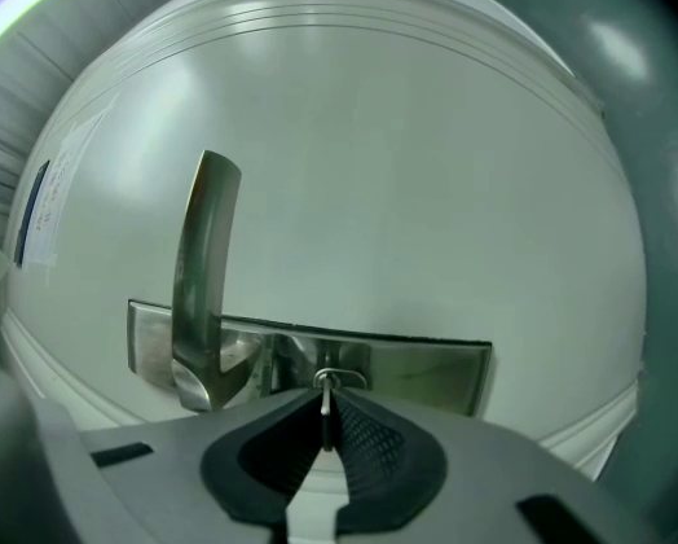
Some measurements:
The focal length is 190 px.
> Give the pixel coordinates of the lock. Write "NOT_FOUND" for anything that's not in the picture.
(338, 376)
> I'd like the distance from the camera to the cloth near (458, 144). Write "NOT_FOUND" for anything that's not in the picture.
NOT_FOUND
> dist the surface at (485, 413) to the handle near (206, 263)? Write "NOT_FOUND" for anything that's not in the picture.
24.3 cm
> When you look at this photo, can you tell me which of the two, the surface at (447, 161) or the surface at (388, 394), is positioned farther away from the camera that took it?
the surface at (447, 161)
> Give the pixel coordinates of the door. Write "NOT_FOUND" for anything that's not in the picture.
(406, 159)
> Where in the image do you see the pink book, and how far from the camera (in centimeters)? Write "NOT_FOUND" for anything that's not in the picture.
NOT_FOUND
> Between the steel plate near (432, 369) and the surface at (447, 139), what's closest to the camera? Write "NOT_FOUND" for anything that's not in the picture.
the steel plate near (432, 369)
